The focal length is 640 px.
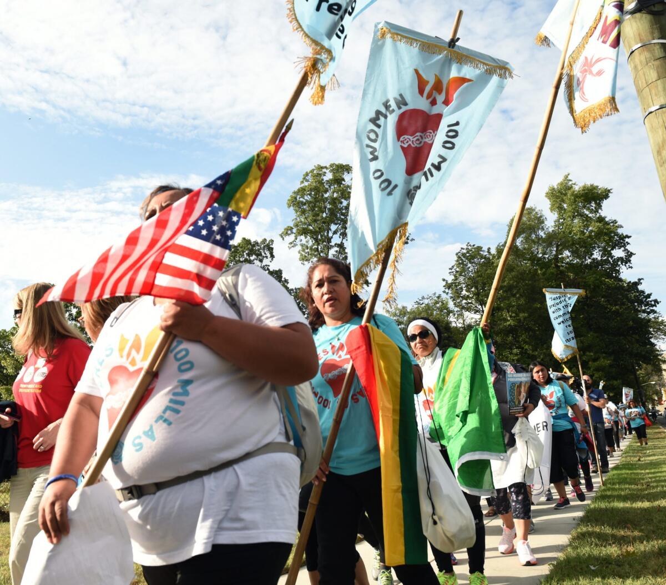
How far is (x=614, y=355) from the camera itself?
37.8m

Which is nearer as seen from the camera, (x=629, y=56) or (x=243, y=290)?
(x=243, y=290)

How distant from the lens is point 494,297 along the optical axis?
403cm

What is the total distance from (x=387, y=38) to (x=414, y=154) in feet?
2.53

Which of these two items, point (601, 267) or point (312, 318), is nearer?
point (312, 318)

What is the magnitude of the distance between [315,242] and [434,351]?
24.1 metres

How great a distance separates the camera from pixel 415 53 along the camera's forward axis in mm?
3914

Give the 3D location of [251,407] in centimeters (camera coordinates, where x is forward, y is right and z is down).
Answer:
(176, -23, 32)

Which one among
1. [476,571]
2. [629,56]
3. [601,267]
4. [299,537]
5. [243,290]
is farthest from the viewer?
[601,267]

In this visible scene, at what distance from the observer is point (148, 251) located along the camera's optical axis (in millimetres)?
1879

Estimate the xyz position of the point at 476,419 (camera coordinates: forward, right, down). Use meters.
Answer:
(4.21, 0.95, 0.84)

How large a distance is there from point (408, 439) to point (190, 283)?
1945 mm

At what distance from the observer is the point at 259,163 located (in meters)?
2.02

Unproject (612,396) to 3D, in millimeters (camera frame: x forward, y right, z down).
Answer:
(39281, 17192, 6389)

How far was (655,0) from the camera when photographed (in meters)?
3.57

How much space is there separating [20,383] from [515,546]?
14.9 feet

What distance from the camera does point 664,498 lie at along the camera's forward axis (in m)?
8.09

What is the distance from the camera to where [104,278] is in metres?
1.84

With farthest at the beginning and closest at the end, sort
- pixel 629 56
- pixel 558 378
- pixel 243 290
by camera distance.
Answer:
1. pixel 558 378
2. pixel 629 56
3. pixel 243 290

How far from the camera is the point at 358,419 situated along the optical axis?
3.51 meters

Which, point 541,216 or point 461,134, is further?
point 541,216

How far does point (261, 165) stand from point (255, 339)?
2.04ft

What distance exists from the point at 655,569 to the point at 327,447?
10.1 ft
